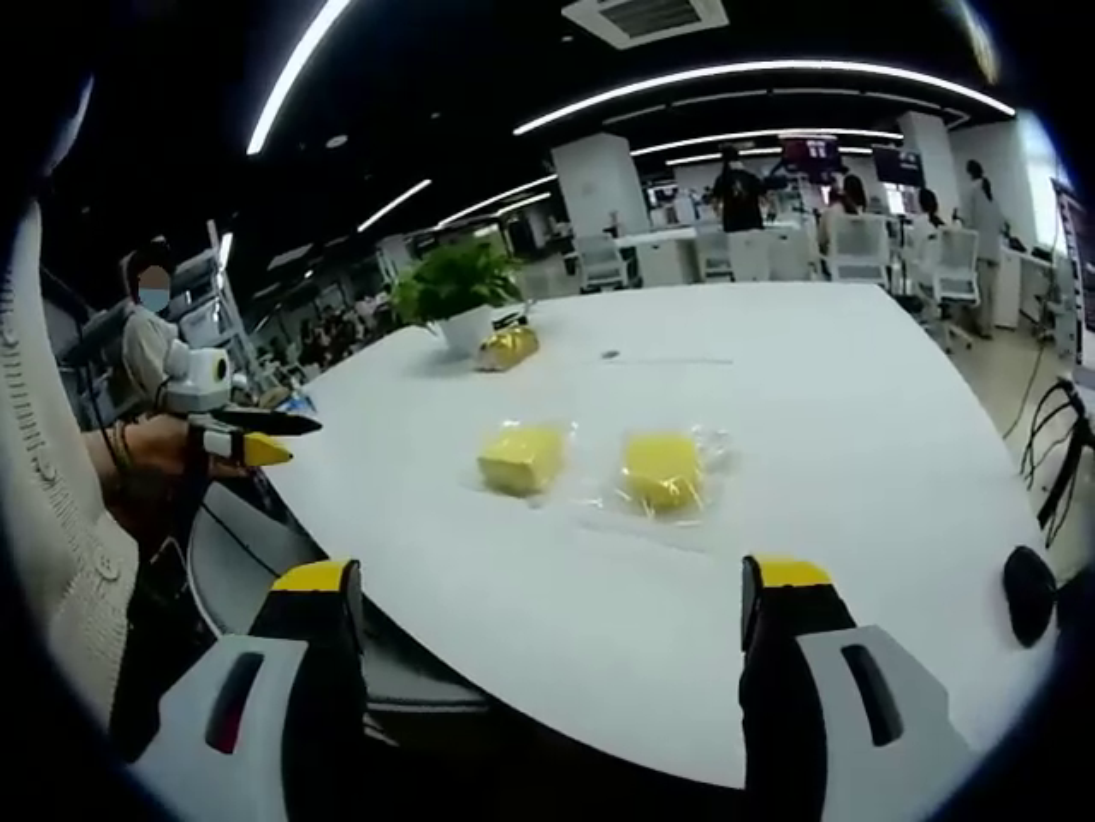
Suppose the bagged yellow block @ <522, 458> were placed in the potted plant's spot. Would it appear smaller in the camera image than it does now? Yes.
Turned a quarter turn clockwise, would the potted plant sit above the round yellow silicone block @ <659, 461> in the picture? Yes.
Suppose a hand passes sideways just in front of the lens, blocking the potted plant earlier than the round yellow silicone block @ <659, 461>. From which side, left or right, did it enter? Left.
